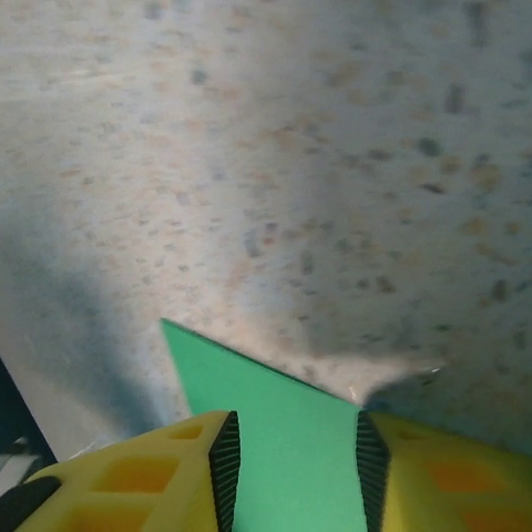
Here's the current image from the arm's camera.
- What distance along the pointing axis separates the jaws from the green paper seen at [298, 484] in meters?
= 0.018
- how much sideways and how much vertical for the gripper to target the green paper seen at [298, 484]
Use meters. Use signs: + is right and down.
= (0.001, 0.041)
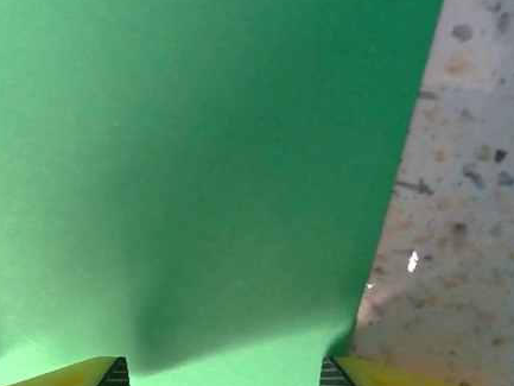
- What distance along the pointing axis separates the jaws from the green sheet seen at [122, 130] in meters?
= 0.008
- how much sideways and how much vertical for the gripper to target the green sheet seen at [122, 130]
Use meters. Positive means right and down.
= (-0.017, -0.049)
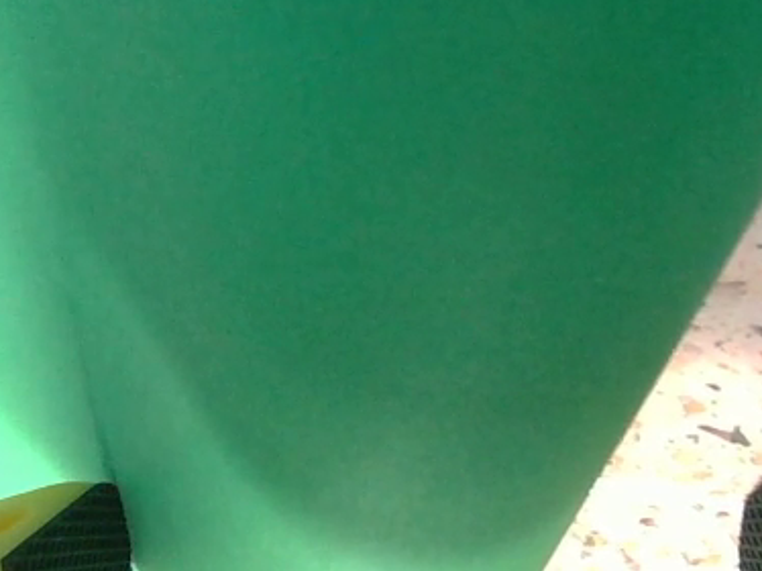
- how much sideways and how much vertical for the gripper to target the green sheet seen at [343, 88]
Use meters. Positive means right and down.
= (-0.009, -0.052)
